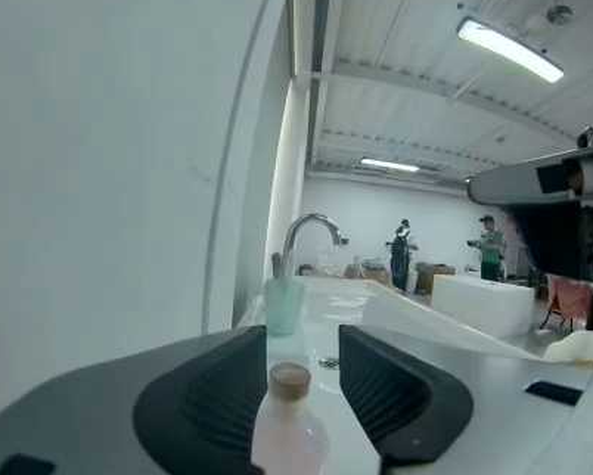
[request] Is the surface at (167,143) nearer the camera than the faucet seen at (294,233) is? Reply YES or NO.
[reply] YES
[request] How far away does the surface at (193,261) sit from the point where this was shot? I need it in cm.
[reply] In camera coordinates, the surface at (193,261) has a depth of 18.1 centimeters.
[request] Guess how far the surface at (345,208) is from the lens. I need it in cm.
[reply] Looking through the camera, the surface at (345,208) is about 480.0 centimeters away.
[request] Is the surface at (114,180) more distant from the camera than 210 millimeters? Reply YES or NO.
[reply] NO
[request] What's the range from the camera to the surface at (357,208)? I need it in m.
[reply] The range from the camera to the surface at (357,208) is 4.787 meters.
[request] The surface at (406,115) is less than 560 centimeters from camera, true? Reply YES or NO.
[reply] YES
